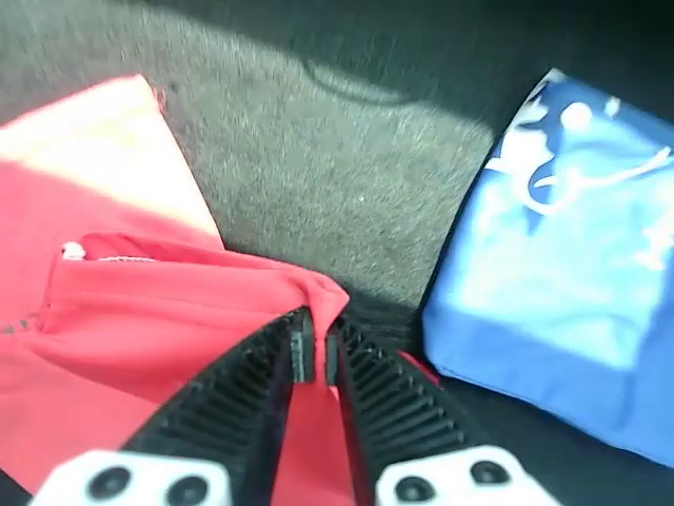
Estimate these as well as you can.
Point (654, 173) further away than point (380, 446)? yes
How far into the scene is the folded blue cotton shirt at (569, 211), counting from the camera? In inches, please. roughly 9.1 inches
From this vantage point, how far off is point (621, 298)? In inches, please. roughly 9.5 inches
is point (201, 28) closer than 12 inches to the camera yes
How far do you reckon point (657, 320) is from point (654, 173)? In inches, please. roughly 3.0 inches
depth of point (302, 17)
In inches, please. roughly 9.2 inches
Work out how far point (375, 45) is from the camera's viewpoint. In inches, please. roughly 9.3 inches
